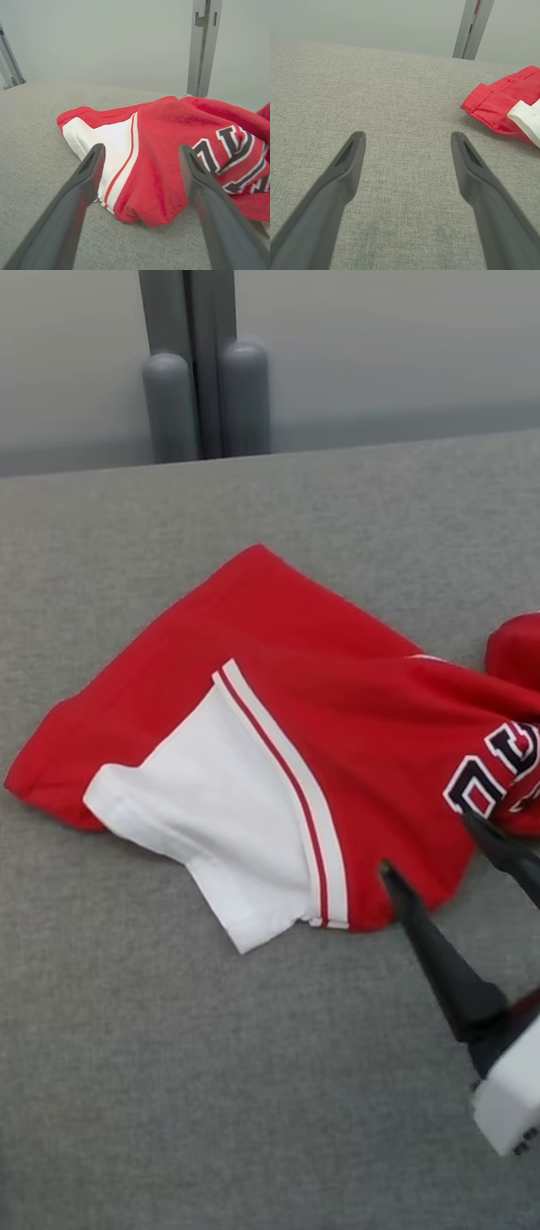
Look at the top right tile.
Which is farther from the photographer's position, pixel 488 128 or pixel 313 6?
pixel 313 6

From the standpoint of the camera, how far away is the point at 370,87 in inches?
10.49

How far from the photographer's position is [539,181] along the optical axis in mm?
188

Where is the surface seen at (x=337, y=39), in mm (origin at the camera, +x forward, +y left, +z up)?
(646, 212, 301)

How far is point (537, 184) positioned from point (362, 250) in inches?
6.07

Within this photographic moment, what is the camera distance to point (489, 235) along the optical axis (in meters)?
0.066

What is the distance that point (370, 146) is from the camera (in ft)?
0.648

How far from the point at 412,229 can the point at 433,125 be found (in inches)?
4.30

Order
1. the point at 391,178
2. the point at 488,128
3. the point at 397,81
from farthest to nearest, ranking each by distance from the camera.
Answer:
the point at 397,81
the point at 488,128
the point at 391,178

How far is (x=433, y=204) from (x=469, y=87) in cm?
18.7

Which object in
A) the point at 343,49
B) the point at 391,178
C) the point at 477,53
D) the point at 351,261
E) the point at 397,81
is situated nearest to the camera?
the point at 351,261

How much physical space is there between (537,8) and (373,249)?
73.0 cm

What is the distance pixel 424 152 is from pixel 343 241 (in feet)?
0.323

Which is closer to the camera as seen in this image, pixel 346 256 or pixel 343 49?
pixel 346 256

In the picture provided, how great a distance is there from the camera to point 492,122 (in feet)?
0.697

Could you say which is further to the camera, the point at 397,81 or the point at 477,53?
the point at 477,53

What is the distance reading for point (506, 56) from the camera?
2.206ft

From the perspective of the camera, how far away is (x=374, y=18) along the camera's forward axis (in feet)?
1.976

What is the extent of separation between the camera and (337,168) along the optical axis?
0.081m

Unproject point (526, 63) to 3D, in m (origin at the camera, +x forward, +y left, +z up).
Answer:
(0.684, -0.399, 0.235)

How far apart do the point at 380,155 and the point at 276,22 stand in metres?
0.667

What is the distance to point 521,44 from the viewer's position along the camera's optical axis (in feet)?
2.110

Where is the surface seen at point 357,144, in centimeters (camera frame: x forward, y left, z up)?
(9.3, 2.1, -0.4)
